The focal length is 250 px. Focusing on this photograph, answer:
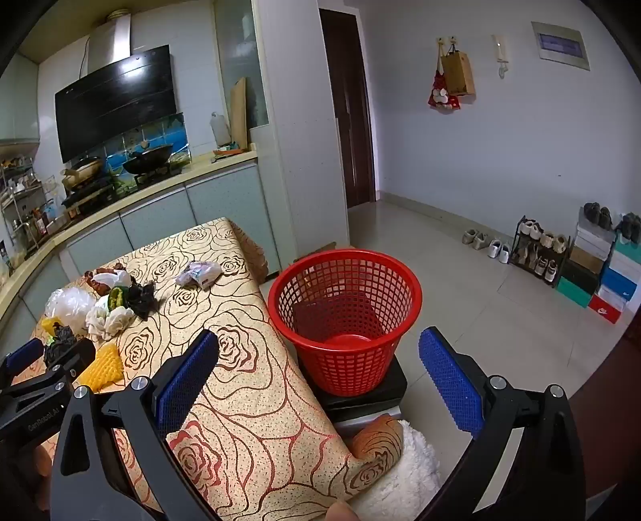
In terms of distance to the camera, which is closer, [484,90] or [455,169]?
[484,90]

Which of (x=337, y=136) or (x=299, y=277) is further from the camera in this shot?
(x=337, y=136)

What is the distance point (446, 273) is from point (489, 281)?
0.283 meters

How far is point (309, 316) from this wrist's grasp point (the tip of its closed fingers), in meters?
0.304

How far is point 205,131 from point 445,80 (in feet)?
5.636

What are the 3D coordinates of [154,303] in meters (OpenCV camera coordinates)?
(-0.270, 0.067, 0.337)

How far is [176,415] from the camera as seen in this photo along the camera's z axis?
62mm

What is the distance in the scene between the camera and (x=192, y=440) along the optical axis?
15.8 centimetres

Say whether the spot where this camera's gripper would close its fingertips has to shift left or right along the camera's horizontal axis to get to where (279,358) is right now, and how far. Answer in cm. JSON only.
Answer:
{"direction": "left", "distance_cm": 4.1}

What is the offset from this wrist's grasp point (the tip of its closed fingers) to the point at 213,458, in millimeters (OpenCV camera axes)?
(-89, 128, 16)

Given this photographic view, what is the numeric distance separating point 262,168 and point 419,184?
1.494 m

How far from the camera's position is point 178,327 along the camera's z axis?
0.288 m

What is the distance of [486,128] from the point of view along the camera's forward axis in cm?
122.3

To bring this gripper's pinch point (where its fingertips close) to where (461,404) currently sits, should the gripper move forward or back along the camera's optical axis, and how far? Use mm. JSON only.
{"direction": "back", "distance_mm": 64}

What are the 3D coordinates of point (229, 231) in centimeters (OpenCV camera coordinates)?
(-20.3, -7.2, 53.6)

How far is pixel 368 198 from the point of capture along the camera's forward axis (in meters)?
2.462

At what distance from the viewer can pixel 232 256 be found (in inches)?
16.99

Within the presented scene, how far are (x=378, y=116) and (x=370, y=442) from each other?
2.453 meters

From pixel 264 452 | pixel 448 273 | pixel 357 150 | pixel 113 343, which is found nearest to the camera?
pixel 264 452

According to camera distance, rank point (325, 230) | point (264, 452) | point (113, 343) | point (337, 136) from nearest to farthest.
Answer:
point (264, 452)
point (113, 343)
point (337, 136)
point (325, 230)

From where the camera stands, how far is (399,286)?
35.8cm

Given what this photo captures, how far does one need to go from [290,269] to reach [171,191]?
93.9cm

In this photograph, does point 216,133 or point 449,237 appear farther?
point 449,237

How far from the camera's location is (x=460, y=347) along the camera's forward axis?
0.906m

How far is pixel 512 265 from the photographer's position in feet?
4.182

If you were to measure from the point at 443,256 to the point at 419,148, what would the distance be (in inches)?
39.30

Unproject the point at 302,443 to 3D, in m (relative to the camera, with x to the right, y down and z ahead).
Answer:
(-0.013, 0.144, 0.159)
